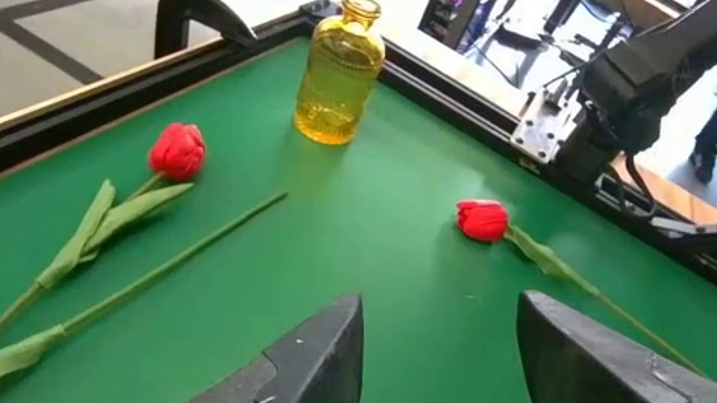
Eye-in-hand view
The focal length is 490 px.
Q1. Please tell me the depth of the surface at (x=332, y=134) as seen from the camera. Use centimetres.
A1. 46.6cm.

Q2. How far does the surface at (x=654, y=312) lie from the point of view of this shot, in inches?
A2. 17.6in.

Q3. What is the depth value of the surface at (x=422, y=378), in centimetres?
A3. 32.4cm.

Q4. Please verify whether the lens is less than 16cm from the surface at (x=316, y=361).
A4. Yes.

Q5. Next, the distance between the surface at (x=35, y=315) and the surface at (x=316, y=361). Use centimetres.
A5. 27.6cm.

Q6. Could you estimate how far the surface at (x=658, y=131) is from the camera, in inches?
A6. 18.8in.

